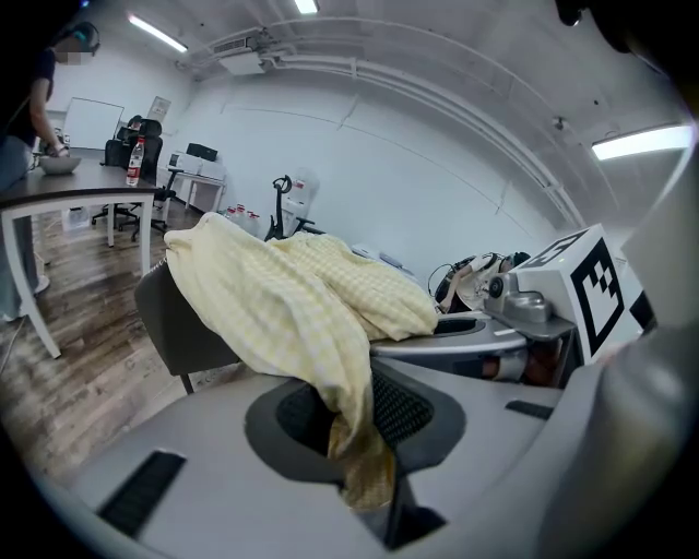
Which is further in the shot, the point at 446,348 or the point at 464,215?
the point at 464,215

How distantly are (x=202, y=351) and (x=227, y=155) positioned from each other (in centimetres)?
334.1

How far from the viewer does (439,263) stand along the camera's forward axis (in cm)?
202.6

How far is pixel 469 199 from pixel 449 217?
402mm

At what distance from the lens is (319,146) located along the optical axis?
6.143ft

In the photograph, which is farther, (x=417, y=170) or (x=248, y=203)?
(x=248, y=203)

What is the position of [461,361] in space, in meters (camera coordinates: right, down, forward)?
(0.063, 0.047, 0.077)

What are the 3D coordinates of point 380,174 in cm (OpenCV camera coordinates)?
(38.9, -132.8, 187.1)

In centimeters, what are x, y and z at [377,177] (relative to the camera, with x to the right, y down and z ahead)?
(34.7, -128.5, 188.5)

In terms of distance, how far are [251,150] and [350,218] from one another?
78.19 inches

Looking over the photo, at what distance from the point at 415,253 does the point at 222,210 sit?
3.11 metres

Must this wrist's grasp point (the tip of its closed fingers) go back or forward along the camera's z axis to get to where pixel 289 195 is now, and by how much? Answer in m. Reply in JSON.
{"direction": "forward", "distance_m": 1.814}

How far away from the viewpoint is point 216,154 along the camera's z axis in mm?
1979

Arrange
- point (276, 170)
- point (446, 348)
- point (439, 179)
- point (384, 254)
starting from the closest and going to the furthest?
1. point (446, 348)
2. point (384, 254)
3. point (439, 179)
4. point (276, 170)

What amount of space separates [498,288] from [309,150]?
2613 millimetres

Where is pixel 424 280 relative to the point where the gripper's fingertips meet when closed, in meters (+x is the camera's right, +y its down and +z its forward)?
(0.992, -0.034, 1.996)

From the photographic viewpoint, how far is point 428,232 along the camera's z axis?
1.96m

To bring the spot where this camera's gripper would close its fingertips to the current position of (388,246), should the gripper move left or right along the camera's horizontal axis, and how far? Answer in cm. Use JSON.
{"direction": "right", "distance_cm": 48.6}

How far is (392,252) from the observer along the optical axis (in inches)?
82.02

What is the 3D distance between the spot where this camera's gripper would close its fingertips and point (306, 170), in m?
2.28

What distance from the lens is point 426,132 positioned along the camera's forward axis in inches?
64.77

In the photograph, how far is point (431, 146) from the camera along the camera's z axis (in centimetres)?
168.7

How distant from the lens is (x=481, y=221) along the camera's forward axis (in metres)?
1.81

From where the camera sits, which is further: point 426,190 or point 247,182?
point 247,182

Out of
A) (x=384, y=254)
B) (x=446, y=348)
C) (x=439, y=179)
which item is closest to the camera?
(x=446, y=348)

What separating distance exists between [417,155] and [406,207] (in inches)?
28.86

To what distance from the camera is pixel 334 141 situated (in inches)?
72.12
